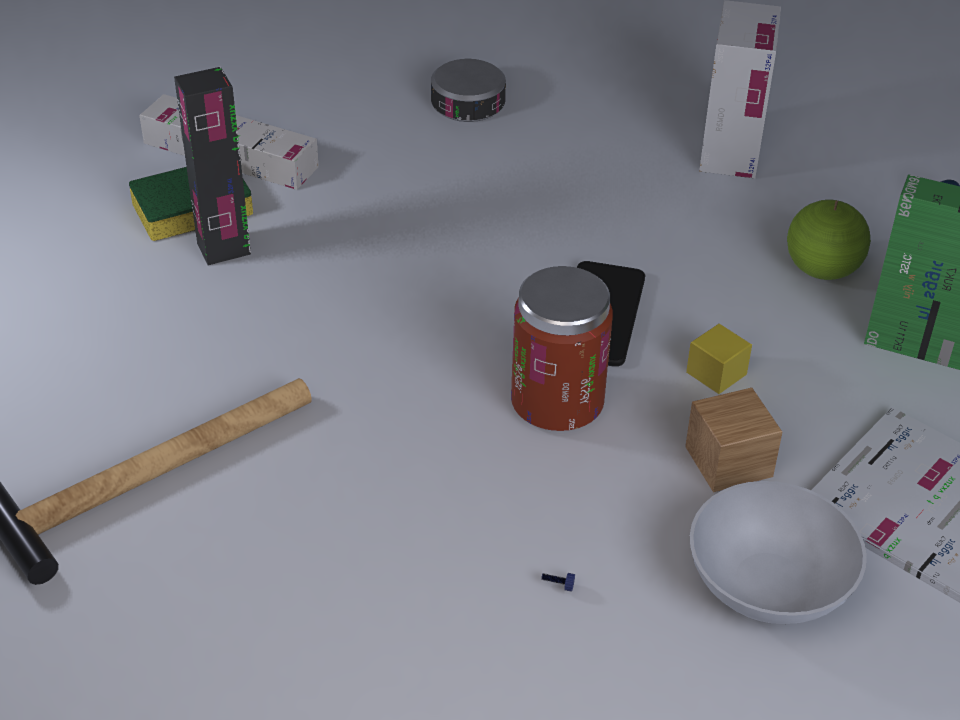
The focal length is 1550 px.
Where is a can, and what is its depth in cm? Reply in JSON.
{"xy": [468, 90], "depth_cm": 173.2}
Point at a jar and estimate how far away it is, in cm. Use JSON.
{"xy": [561, 348], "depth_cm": 131.4}
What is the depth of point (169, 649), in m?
1.207
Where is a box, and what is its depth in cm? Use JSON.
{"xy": [257, 144], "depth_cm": 164.3}
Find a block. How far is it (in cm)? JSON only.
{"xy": [718, 358], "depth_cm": 140.4}
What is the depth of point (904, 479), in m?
1.339
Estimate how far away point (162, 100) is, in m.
1.702
